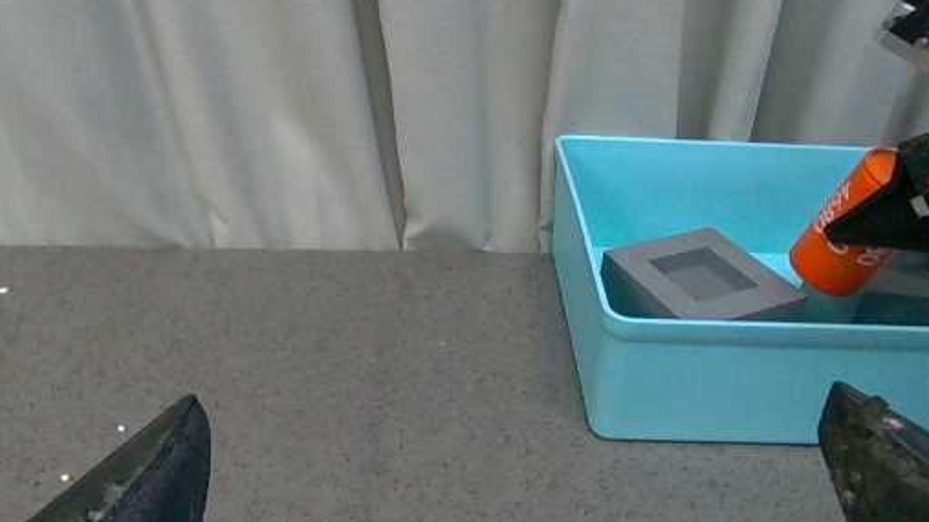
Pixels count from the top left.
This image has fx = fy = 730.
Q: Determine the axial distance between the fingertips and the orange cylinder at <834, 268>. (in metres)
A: About 0.303 metres
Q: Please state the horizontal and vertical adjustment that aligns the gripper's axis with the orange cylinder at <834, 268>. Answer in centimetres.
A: Right by 22.9 centimetres and down by 14.6 centimetres
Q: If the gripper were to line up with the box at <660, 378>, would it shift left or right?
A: Right
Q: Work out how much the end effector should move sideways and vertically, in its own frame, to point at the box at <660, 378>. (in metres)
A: Right by 0.116 metres and down by 0.188 metres
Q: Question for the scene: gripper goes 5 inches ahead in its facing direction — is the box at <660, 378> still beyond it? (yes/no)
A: Yes
